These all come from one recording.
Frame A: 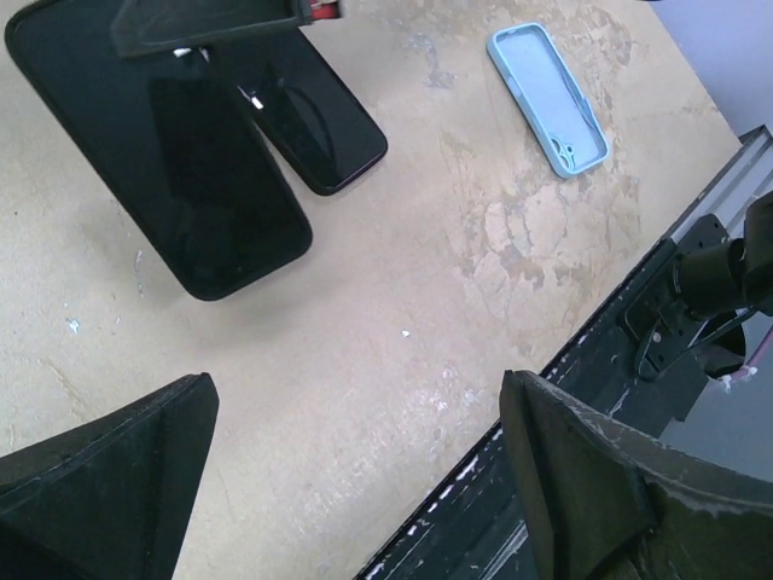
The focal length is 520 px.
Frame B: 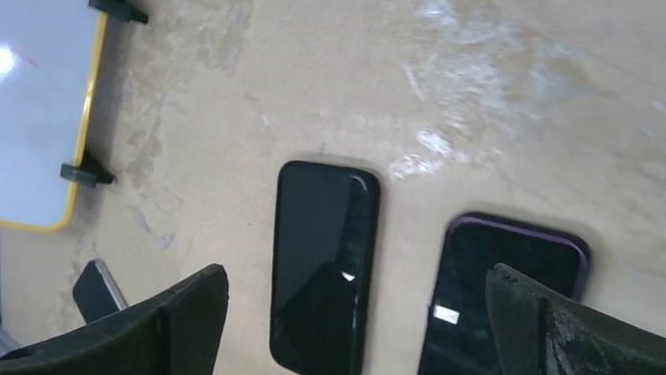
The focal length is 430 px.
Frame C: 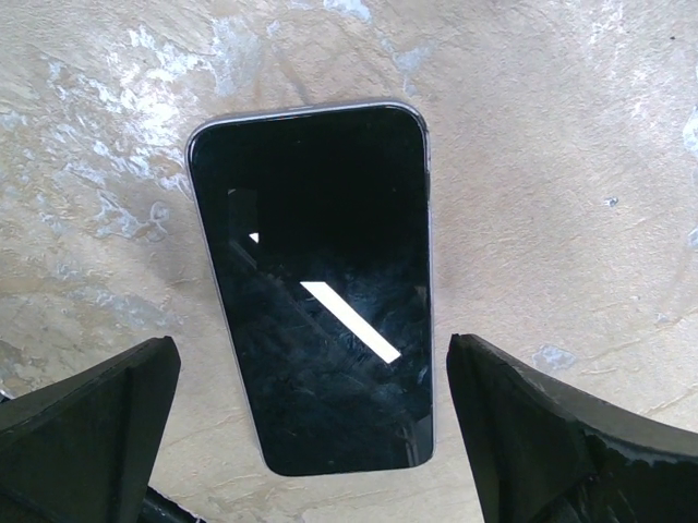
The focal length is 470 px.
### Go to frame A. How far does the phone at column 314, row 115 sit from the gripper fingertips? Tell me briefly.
Looks like 11.0 inches.

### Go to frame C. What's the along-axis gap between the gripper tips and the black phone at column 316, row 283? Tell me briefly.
It's 0.7 inches.

